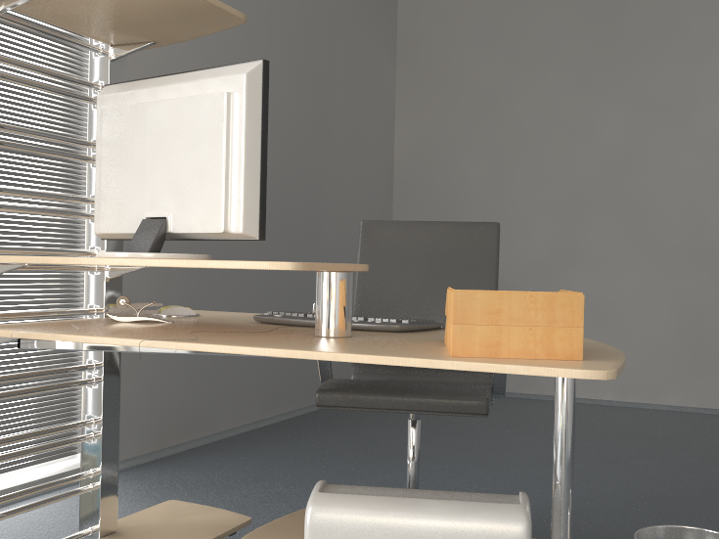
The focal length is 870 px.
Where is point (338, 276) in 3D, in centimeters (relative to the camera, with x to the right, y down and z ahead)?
(-4, 1, 183)

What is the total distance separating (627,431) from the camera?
15.7 feet

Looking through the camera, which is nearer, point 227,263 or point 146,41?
point 227,263

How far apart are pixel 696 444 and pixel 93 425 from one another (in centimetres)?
330

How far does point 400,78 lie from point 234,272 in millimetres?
2570

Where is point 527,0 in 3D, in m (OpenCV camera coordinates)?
(1.17, -1.87, 6.02)

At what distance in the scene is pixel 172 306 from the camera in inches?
98.5

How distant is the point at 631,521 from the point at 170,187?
2.10 meters

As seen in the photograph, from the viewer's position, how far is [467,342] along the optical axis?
1488 mm

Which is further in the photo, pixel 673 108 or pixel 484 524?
pixel 673 108

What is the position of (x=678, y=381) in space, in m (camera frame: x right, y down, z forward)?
(2.07, 0.72, 5.59)

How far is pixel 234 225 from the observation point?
1.80 m

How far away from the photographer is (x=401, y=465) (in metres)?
3.87

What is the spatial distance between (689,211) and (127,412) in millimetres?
3750

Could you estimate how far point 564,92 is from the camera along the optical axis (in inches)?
232

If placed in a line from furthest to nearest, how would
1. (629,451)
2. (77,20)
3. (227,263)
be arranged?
(629,451) → (77,20) → (227,263)

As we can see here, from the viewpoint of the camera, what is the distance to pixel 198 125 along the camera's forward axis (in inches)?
72.5

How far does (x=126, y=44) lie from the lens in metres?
2.32

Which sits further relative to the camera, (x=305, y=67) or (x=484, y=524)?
(x=305, y=67)

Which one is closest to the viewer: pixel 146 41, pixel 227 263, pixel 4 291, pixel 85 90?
pixel 227 263

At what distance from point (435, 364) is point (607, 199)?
4644mm

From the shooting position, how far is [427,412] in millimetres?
2378

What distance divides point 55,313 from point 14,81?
58cm
